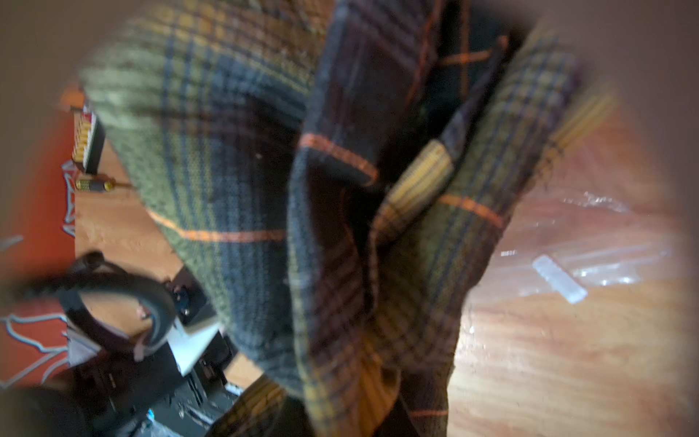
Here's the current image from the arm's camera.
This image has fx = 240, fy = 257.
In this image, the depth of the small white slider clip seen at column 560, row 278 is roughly 20.2 cm.
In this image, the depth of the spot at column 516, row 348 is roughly 21.5 cm.
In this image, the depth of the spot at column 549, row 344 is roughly 20.5 cm.
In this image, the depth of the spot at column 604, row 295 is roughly 19.0 cm.
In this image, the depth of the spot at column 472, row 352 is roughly 22.9 cm.
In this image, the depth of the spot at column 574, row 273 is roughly 19.8 cm.
